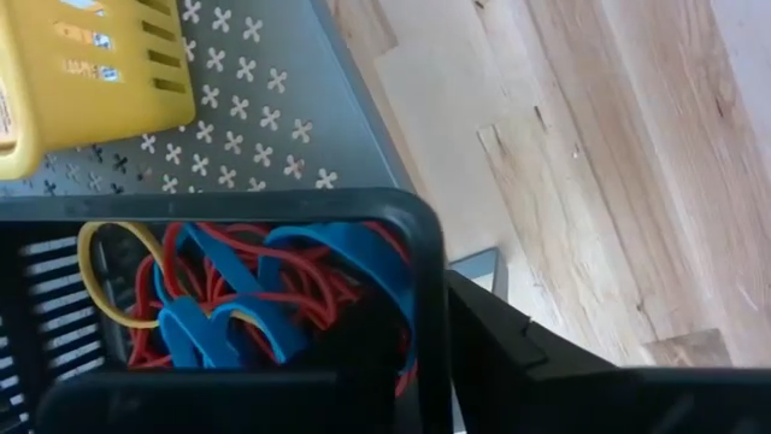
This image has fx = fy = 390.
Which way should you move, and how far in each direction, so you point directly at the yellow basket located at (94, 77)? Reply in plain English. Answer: Aligning the claw with the yellow basket located at (94, 77) in the tool frame takes 79 mm to the left and 56 mm up.
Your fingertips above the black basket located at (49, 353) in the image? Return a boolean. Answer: True.
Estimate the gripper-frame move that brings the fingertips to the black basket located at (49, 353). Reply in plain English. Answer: The hand-frame displacement from the fingertips to the black basket located at (49, 353) is 146 mm to the left, 48 mm down and 30 mm forward.
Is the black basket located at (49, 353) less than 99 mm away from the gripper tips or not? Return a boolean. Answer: false
